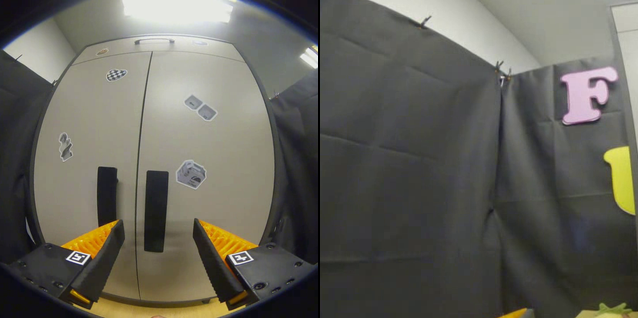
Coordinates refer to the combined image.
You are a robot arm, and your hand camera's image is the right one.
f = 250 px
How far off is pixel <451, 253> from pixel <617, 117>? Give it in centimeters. ~94.8 centimeters
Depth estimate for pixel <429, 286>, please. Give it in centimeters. ~85.2 centimeters
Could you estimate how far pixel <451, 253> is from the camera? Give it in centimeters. ~95.4 centimeters
